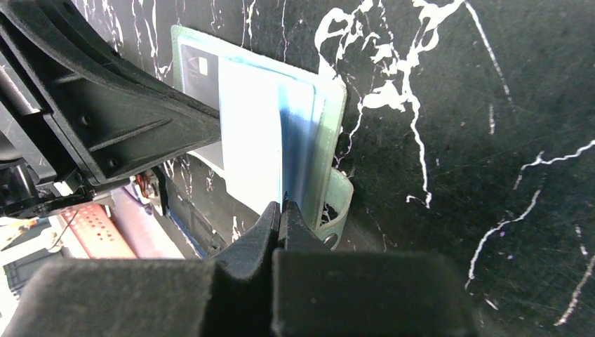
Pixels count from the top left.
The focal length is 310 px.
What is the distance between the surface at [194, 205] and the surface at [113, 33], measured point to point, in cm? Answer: About 21.8 cm.
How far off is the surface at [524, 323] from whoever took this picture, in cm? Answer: About 10.9 cm.
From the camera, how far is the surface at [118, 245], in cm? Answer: About 73.3 cm.
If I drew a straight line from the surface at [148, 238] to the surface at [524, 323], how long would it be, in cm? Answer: About 58.0 cm.
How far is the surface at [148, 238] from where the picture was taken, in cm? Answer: About 55.9 cm.
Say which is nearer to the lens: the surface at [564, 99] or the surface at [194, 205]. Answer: The surface at [564, 99].
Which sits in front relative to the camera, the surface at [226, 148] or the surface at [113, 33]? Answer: The surface at [226, 148].
